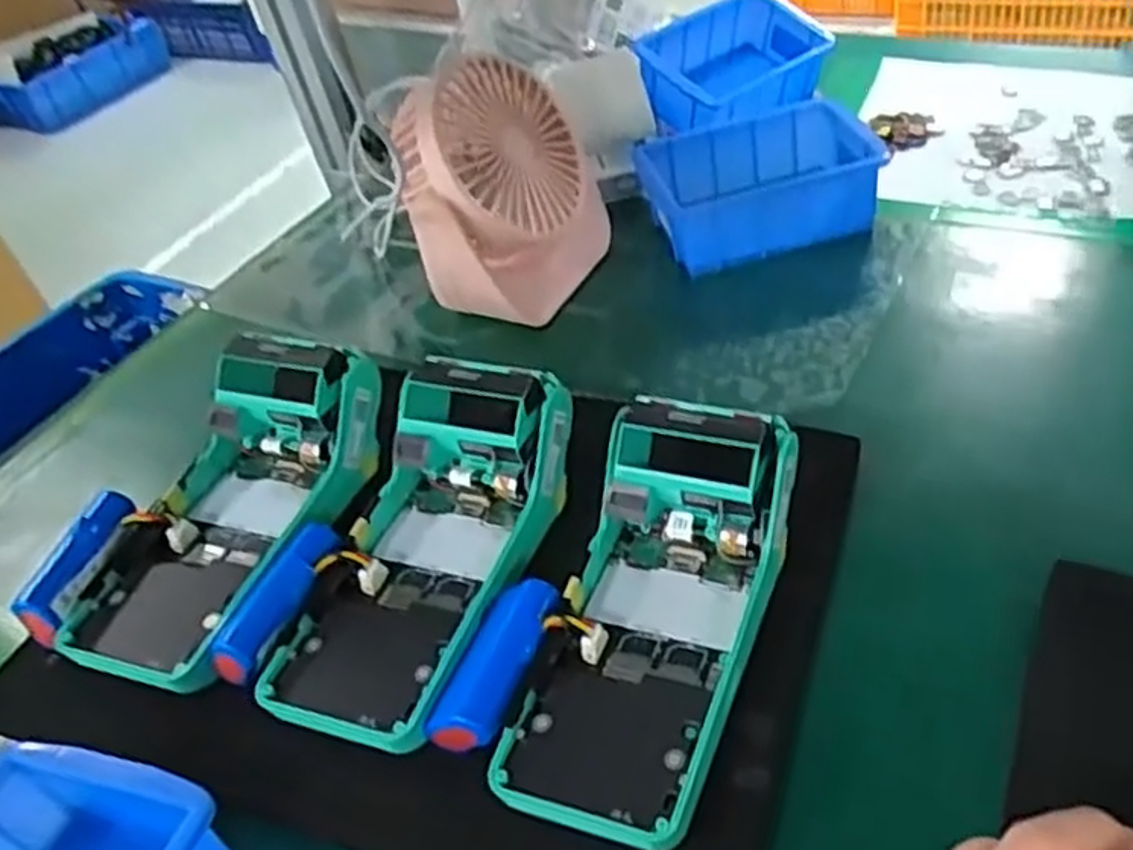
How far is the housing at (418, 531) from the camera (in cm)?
40.7
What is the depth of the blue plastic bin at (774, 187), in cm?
61.1
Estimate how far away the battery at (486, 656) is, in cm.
37.0
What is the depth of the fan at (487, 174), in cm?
56.1
